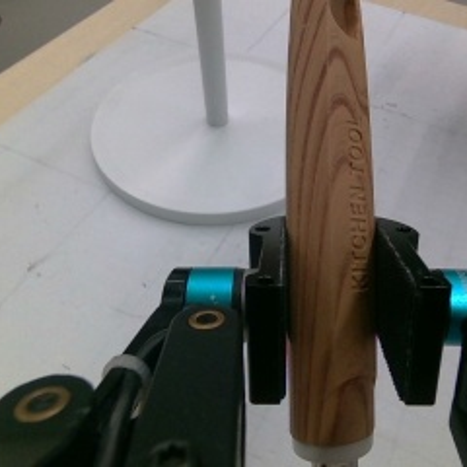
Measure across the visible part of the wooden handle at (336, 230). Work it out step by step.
True span: about 1.9 cm
Edges: (289, 231), (372, 230)
Apparent span = sqrt((372 - 289)^2 + (231 - 230)^2) = 83 px
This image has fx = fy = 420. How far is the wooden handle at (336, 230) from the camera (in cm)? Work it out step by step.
Depth = focal length * true span / apparent span = 420 * 1.9 / 83 = 9.6 cm
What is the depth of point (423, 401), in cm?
8.0
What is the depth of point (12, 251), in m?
0.288
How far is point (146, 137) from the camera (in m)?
0.348
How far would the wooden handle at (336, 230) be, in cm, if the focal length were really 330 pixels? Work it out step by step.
Depth = focal length * true span / apparent span = 330 * 1.9 / 83 = 7.6 cm
